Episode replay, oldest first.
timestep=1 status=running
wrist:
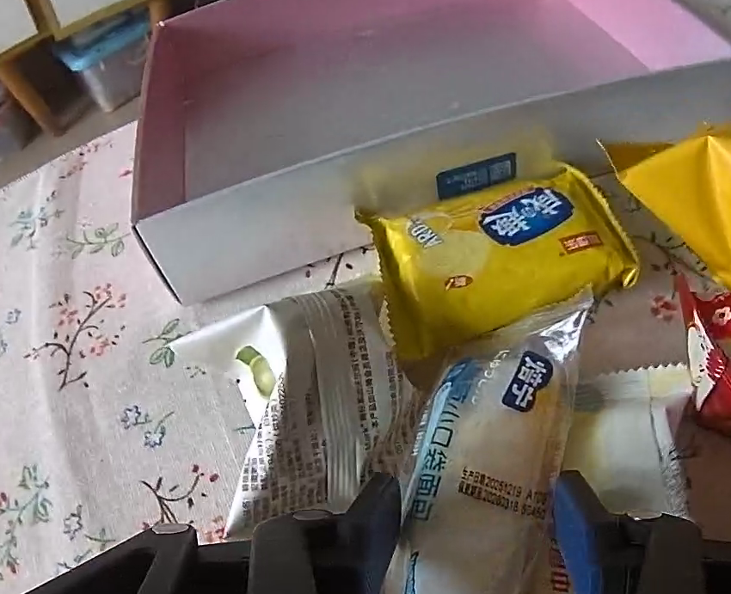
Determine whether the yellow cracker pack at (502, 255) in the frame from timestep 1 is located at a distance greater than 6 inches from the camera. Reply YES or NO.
YES

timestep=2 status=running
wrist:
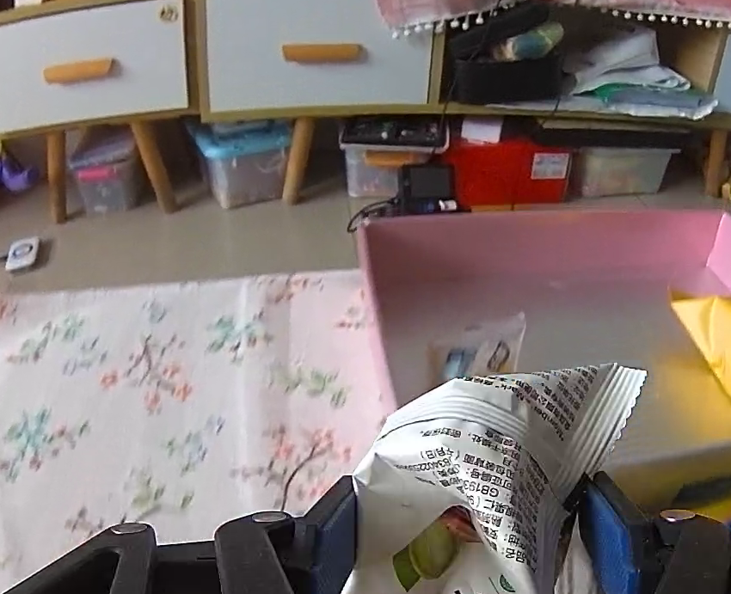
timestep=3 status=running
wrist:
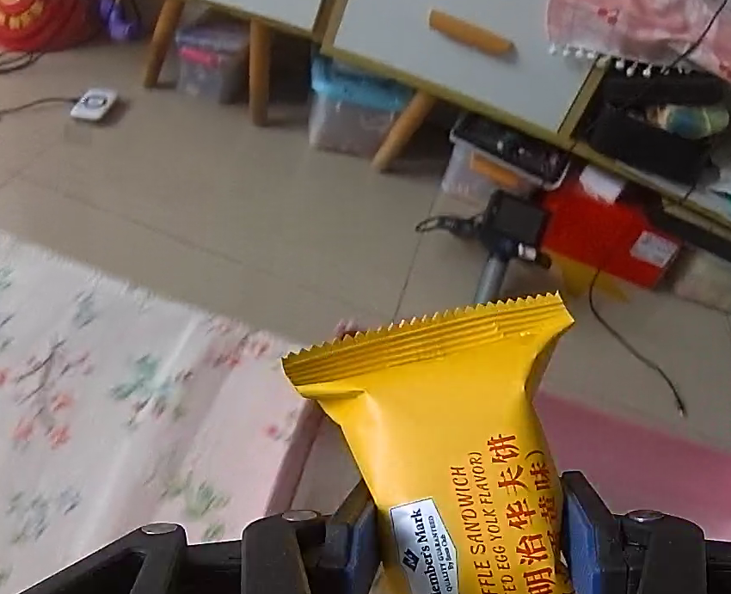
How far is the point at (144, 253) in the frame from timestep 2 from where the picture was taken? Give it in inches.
40.6 inches

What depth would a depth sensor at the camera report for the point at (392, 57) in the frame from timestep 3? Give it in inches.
35.2 inches

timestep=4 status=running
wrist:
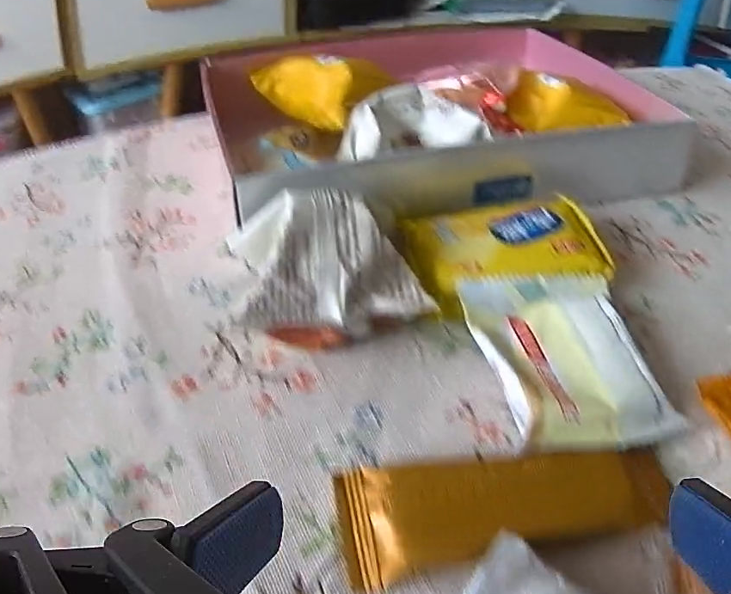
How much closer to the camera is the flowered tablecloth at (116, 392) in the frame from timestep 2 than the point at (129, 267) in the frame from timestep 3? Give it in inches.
18.3 inches

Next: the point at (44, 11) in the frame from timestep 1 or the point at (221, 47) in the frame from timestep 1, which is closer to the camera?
the point at (221, 47) in the frame from timestep 1

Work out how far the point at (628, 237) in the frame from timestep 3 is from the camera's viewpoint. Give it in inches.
38.5 inches

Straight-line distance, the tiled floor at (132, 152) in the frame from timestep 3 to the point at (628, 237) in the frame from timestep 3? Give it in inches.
31.5 inches

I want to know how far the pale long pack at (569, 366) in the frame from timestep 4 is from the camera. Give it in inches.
8.4 inches

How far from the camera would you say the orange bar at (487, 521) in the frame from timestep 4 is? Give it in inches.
6.8 inches

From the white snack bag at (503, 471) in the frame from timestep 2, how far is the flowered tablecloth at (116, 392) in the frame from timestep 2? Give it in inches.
9.9 inches

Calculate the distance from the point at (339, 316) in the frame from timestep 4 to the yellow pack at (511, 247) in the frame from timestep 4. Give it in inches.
3.2 inches

